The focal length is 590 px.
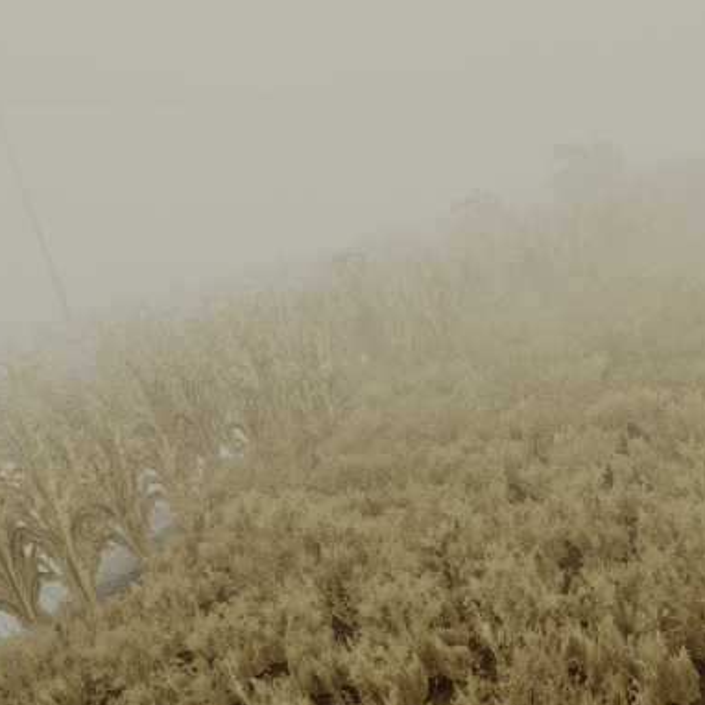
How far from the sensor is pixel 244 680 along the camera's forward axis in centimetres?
439

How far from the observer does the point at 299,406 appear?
8409 mm

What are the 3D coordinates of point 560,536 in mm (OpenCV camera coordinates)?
(1635, 1460, 4750)

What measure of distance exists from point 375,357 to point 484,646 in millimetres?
8027

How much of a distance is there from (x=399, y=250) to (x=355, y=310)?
959 cm

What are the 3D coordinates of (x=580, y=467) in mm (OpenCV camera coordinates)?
(2154, 1102, 5702)

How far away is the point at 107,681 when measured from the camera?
4745 mm

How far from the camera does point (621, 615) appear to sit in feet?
12.9

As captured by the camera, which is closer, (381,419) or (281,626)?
(281,626)

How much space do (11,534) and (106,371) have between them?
719cm

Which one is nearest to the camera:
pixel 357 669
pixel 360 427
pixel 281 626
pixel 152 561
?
pixel 357 669

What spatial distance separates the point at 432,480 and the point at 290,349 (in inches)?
122

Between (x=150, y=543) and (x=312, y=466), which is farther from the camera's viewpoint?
(x=312, y=466)

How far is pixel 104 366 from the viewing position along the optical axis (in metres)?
13.3

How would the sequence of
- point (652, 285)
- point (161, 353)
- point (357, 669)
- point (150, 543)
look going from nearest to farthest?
point (357, 669) → point (150, 543) → point (652, 285) → point (161, 353)

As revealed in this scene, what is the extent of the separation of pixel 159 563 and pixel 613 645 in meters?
4.35

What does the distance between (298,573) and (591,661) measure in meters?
2.54

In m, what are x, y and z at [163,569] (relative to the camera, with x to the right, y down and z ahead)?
(-1.98, 2.26, 6.08)

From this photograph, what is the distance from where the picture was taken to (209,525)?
665cm

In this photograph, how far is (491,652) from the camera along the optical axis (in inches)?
165

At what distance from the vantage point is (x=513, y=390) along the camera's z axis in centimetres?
821

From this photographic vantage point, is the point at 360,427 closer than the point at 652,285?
Yes

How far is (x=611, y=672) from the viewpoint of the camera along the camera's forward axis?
135 inches
